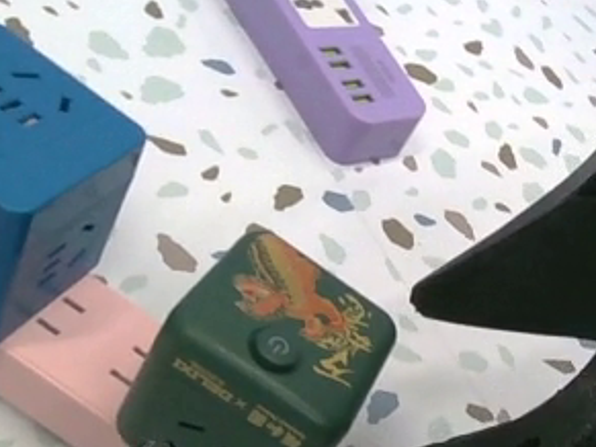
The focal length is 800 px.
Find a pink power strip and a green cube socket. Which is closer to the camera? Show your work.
Pink power strip: pixel (64, 370), depth: about 24.4 cm
Green cube socket: pixel (261, 370), depth: about 20.7 cm
Comparison: 20.7 < 24.4
Closer: green cube socket
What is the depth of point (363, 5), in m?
0.48
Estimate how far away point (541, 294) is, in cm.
26.0
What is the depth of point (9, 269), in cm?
21.2
